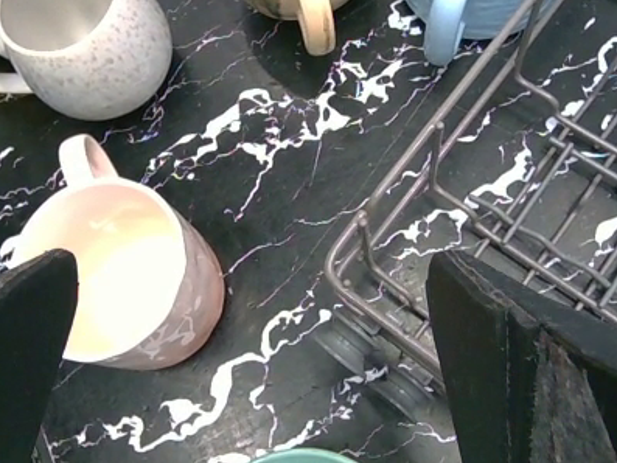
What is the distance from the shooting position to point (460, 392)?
0.129 m

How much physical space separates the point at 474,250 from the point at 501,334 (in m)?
0.251

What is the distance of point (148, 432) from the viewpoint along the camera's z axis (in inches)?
13.61

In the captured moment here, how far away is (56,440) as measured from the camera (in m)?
0.352

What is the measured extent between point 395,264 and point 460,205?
0.050m

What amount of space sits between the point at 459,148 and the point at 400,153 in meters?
0.035

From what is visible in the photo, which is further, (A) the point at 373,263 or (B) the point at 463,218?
(B) the point at 463,218

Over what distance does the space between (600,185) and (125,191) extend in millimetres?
261

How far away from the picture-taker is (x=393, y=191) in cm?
36.6

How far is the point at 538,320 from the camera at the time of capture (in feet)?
0.320

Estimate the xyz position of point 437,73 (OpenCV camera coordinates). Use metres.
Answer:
(0.081, -0.100, 0.384)

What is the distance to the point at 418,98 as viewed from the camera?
0.381m

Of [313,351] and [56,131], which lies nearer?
[313,351]

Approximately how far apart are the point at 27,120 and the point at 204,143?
5.26 inches

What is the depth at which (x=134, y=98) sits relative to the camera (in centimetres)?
37.0

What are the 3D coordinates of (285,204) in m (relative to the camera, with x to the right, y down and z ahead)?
(-0.014, -0.017, 0.373)

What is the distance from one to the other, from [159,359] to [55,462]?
10.6 cm

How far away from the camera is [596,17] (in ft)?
1.248

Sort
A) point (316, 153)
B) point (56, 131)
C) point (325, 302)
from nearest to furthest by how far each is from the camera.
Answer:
point (325, 302) → point (316, 153) → point (56, 131)

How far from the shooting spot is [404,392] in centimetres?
33.4

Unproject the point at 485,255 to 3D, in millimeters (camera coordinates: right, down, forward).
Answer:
(99, 13, 349)

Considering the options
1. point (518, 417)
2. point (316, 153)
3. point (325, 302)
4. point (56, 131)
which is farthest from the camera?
point (56, 131)

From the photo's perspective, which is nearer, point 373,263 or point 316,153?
point 373,263
